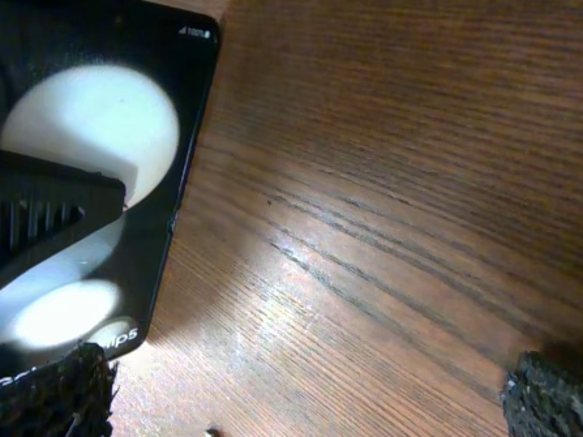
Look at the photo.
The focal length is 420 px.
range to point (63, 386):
8 cm.
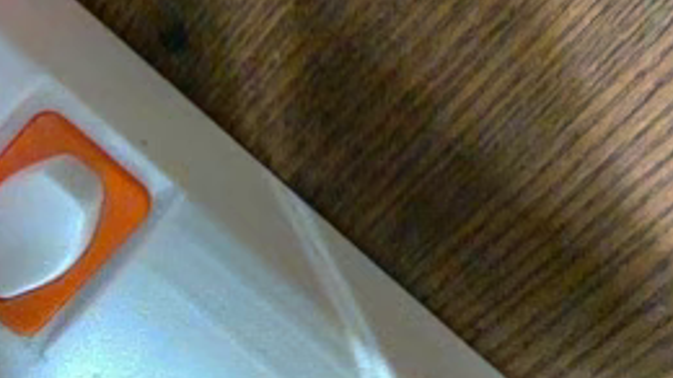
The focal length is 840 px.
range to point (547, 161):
10 cm.
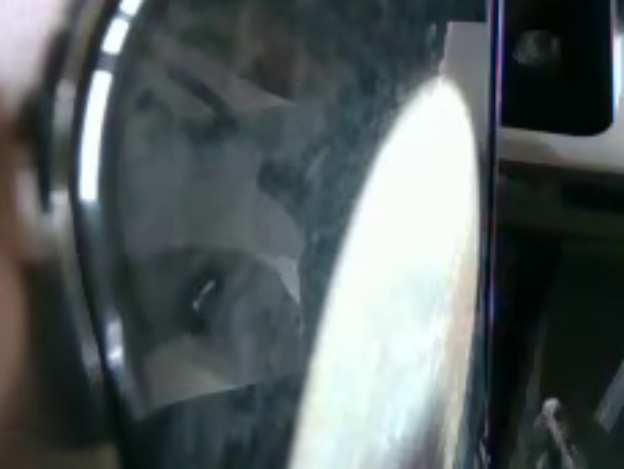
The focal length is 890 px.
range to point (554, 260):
17 cm.
